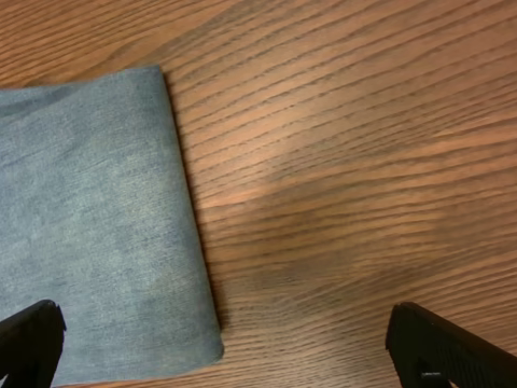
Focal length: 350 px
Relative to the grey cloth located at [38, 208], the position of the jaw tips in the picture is lower.
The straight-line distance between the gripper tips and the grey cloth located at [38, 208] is 17.9 cm.
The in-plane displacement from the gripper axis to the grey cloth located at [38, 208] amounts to 12.1 cm to the left and 3.2 cm down.
